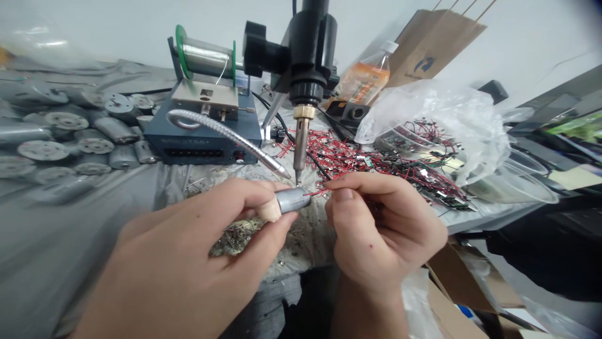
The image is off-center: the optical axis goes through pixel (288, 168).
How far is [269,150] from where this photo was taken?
0.259 meters

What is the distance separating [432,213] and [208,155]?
220 millimetres

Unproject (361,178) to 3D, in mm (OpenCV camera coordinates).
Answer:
(49, 9, 100)

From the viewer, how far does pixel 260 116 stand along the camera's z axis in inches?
13.05

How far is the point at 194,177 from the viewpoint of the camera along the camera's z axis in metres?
0.191

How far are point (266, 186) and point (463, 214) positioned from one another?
14.91 inches

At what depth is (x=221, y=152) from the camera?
0.184m

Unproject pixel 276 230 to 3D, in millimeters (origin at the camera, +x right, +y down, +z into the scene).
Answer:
(-8, 55, 99)

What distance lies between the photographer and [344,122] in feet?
1.183

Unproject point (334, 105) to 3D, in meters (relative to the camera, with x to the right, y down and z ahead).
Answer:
(0.127, -0.227, 0.405)

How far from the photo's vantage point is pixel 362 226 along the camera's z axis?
0.088 meters

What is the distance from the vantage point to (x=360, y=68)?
0.344 m

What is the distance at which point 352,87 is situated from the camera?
0.380 meters

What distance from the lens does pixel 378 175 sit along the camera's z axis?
0.100 m

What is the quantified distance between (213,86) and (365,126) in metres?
0.277

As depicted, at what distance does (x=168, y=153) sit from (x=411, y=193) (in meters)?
0.231
